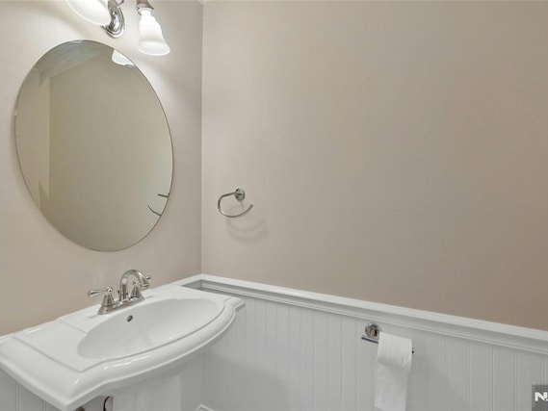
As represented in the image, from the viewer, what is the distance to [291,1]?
4.05 feet

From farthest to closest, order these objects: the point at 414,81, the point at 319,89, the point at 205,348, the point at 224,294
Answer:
the point at 224,294
the point at 319,89
the point at 414,81
the point at 205,348

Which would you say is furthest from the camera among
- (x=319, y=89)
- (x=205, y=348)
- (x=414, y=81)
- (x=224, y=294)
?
(x=224, y=294)

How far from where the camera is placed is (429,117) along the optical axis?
985 mm

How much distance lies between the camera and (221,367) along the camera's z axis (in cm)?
145

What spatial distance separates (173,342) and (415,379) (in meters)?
0.90

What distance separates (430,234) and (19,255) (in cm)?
137

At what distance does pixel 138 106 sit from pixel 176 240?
63 centimetres

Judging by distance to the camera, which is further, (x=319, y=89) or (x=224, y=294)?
(x=224, y=294)

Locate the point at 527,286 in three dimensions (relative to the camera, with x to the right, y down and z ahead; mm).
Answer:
(839, 268, 867)

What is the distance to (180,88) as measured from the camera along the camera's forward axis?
1.39 m

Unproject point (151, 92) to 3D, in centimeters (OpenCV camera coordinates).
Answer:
(-54, -51, 125)

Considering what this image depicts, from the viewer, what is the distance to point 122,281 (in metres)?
1.06

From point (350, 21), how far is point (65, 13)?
41.1 inches

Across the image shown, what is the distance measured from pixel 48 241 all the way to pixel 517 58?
5.46ft

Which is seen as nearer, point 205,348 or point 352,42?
point 205,348

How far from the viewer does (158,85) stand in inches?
50.7

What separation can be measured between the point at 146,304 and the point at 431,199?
1148 mm

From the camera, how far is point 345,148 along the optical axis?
1.13 metres

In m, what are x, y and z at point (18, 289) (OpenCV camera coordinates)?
(-0.79, 0.26, 0.88)

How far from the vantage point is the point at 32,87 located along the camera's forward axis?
90cm

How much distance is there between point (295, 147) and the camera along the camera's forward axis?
124 cm

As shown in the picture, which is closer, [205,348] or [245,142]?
[205,348]
